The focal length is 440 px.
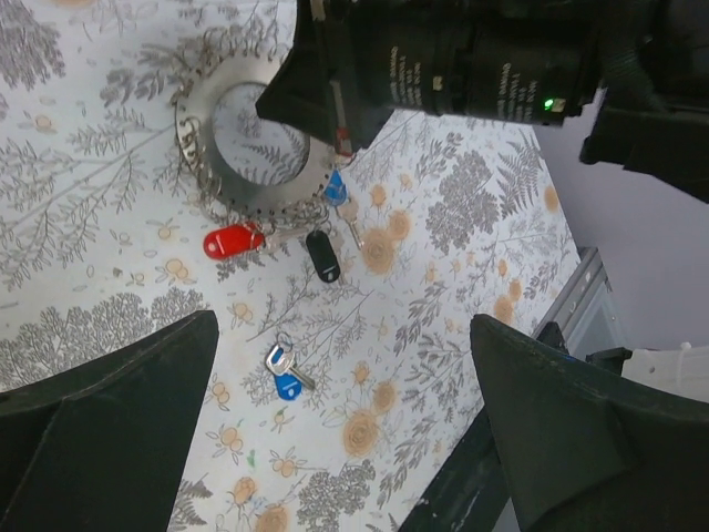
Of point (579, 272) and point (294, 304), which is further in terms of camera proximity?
point (579, 272)

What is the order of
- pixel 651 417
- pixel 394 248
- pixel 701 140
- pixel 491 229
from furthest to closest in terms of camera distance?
1. pixel 491 229
2. pixel 394 248
3. pixel 701 140
4. pixel 651 417

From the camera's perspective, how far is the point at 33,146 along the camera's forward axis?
0.26 m

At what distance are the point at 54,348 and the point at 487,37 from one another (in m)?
0.29

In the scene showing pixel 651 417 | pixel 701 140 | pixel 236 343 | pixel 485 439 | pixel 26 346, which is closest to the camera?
pixel 651 417

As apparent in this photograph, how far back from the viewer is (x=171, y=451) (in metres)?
0.11

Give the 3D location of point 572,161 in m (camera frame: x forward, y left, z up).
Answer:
(0.660, -0.347, 0.167)

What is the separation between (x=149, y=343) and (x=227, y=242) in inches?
8.94

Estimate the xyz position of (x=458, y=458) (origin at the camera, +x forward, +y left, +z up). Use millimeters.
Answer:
(481, -125, -209)

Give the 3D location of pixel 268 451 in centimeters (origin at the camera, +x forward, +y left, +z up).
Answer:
(34.2, 6.1, -14.3)

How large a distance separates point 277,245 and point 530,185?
423 mm

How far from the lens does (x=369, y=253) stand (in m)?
0.42

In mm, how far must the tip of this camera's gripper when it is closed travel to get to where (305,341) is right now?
228

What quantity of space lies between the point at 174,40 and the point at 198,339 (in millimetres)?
280

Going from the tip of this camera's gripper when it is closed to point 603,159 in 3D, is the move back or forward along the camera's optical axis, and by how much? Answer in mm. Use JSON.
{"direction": "forward", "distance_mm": 42}

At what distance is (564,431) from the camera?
0.280 feet

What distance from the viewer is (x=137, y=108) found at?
30.1 cm

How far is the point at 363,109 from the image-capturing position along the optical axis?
0.24 metres

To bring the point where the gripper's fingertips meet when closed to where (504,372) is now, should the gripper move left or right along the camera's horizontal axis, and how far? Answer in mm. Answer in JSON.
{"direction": "right", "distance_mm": 44}

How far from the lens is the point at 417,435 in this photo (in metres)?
0.44

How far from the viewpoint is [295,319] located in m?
0.37

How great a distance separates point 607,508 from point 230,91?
1.165 feet

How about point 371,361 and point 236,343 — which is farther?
point 371,361

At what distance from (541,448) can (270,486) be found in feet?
0.97

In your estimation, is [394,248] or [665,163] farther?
[394,248]

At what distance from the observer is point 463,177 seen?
1.714 feet

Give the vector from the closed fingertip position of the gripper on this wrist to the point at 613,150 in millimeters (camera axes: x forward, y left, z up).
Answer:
(36, -117, 70)
